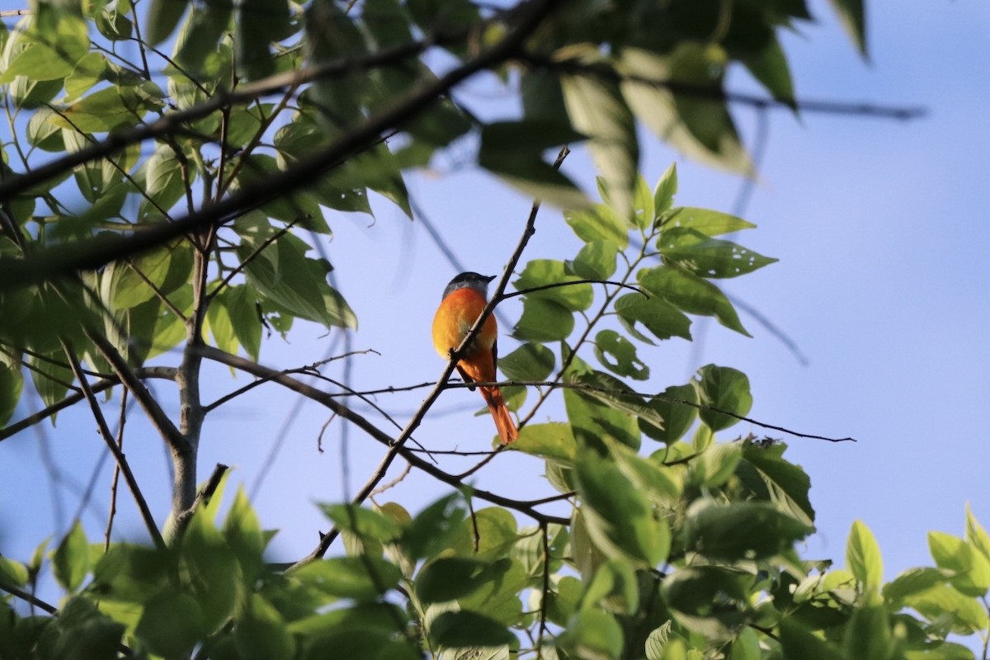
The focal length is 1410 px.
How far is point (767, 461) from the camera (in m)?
1.504
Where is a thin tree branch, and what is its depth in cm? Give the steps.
Location: (721, 93)
Edge pixels: (519, 58), (920, 117)
Size in pixels = √((920 − 519)² + (117 − 58)²) = 405 px
Real size ≈ 27.8 cm
Distance = focal length × real size / size in pixels = 1410 × 27.8 / 405 = 96.8 cm
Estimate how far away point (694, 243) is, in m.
1.525
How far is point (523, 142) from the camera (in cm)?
99.7
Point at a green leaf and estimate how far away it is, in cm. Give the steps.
Location: (605, 134)
Edge pixels: (584, 75), (632, 219)
Size in pixels = √((632 − 584)² + (219 − 75)²) = 152 px
Real size ≈ 11.1 cm
Distance = focal length × real size / size in pixels = 1410 × 11.1 / 152 = 103.0 cm
